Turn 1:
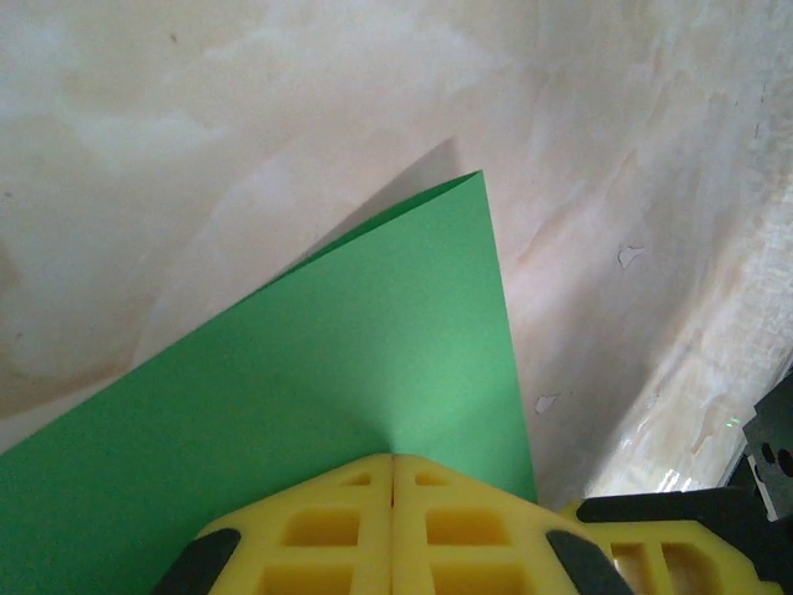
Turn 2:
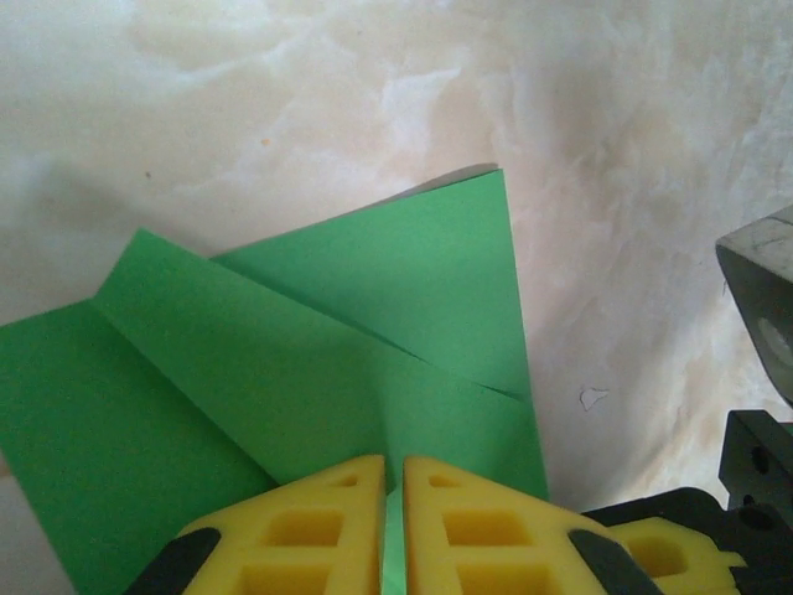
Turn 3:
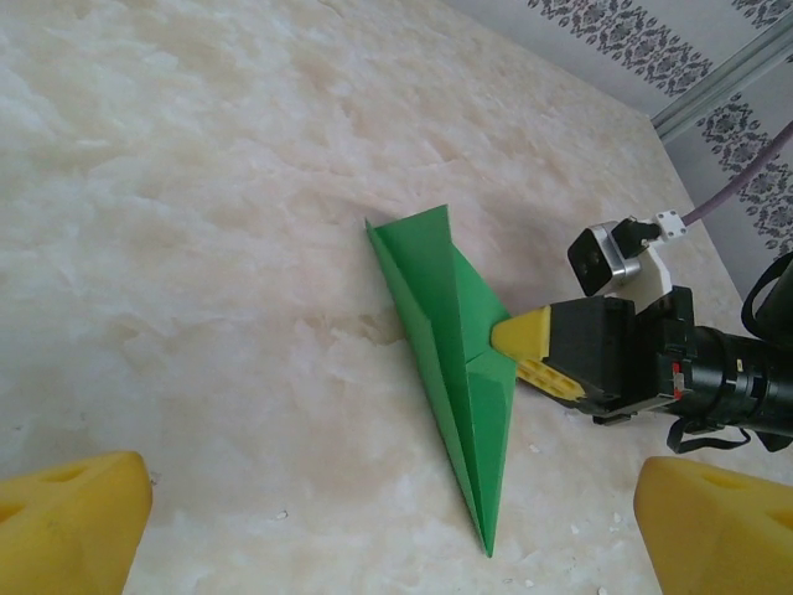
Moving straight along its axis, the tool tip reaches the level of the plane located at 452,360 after 6.2 inches.
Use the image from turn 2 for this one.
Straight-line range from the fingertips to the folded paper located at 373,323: 1.2 inches.
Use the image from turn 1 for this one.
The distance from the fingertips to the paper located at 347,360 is 1.1 inches.
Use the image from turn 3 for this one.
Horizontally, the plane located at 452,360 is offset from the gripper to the right.
